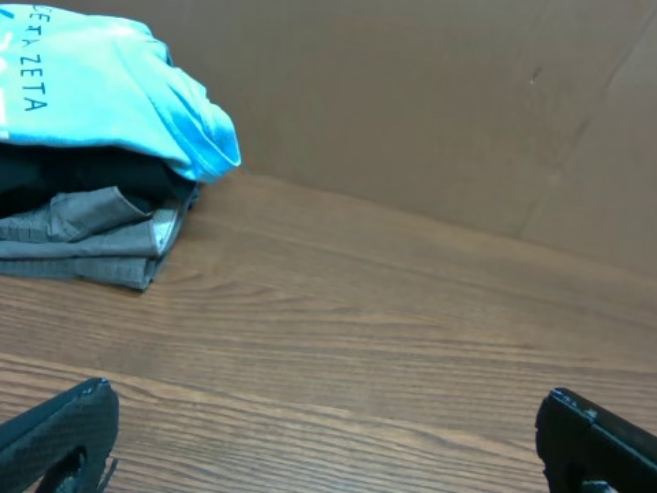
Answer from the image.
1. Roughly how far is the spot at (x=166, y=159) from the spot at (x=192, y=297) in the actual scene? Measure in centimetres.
11.4cm
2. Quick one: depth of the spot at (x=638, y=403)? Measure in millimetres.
414mm
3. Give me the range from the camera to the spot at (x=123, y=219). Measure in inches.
13.7in
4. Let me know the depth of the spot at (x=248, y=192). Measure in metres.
0.551m
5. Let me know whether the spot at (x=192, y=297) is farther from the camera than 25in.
no
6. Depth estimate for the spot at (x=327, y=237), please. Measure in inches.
20.2in
